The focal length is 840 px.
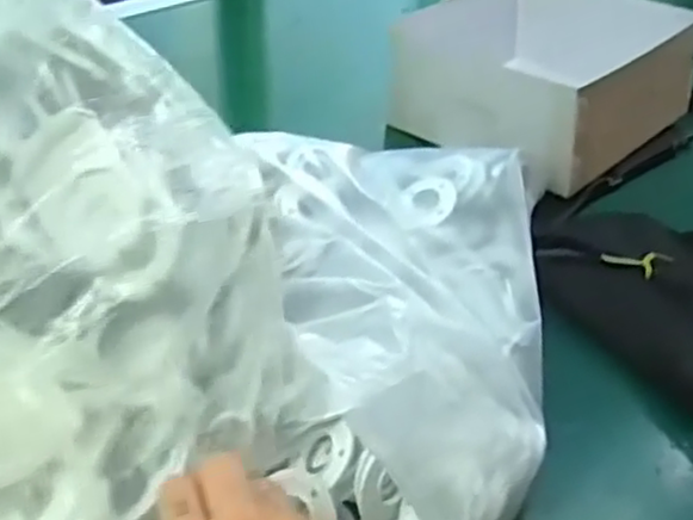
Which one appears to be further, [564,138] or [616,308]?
[564,138]

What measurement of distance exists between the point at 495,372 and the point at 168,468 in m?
0.171

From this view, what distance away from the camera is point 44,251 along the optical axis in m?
0.442

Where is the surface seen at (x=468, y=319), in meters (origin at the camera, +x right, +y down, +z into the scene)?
(0.068, 0.032, 0.466)

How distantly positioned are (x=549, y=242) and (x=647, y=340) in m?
0.102

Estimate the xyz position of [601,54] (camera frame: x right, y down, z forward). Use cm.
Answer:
(25.4, -20.4, 80.1)

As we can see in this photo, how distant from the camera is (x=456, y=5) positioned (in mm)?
871

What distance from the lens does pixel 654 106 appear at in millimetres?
738

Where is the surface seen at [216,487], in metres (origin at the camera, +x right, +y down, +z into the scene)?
(-0.053, 0.094, 0.365)

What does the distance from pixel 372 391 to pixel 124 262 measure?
0.148 metres

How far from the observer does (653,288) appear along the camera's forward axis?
533 mm

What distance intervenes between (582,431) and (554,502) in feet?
0.165

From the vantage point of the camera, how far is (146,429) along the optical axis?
0.411 m

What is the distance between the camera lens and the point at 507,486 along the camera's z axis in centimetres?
40.8

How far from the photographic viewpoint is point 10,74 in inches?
19.92

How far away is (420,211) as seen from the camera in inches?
22.53

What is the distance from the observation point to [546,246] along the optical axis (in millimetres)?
576

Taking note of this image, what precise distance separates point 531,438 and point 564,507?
0.059m

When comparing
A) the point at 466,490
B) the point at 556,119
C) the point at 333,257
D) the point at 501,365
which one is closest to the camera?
the point at 466,490

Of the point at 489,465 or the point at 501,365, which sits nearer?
the point at 489,465

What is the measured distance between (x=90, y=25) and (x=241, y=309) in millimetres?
173

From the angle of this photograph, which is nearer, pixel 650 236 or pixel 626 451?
pixel 626 451

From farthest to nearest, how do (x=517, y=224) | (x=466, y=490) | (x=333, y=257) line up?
1. (x=517, y=224)
2. (x=333, y=257)
3. (x=466, y=490)
